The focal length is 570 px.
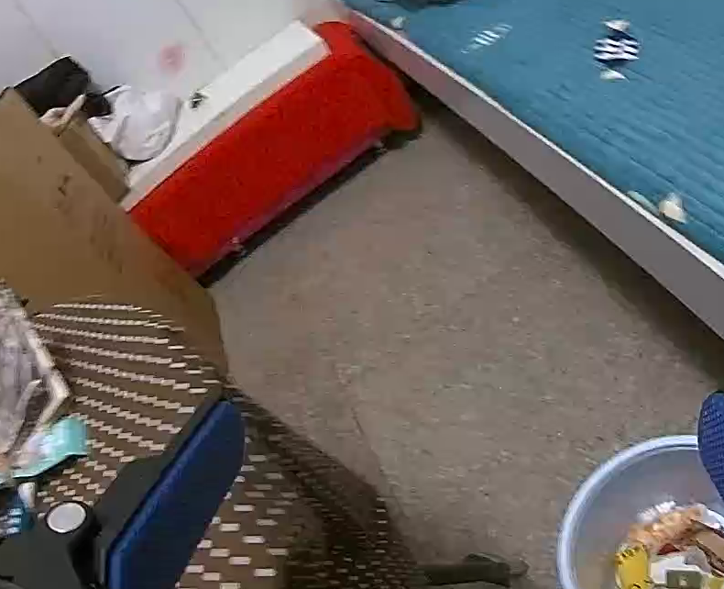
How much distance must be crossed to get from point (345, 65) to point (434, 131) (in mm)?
335

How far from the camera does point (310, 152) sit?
148.0cm

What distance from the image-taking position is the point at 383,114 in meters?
1.480

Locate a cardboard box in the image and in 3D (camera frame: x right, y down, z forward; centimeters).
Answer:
(38, 223), at (-66.1, -12.1, 99.9)

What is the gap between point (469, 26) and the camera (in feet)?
3.126

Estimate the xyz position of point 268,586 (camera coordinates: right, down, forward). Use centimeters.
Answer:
(-4.2, 11.7, 20.4)

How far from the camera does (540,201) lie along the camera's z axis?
119.1cm

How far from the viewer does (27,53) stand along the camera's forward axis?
4.464ft

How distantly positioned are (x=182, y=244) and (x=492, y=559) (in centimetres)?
112.2

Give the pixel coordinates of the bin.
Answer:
(583, 544)

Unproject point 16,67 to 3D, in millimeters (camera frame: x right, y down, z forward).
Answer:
(-1073, -622, 1367)

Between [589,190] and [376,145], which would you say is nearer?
[589,190]

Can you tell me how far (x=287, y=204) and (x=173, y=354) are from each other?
127.8cm

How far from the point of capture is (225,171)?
56.24 inches

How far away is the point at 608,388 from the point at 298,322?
29.98 inches

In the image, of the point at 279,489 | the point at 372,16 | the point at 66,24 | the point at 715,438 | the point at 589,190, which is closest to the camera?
the point at 715,438

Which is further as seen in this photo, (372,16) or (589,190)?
(372,16)

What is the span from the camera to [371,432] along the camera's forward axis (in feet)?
3.578

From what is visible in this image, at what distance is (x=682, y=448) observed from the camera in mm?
535

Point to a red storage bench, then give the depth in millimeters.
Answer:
[276,140], 1429 millimeters
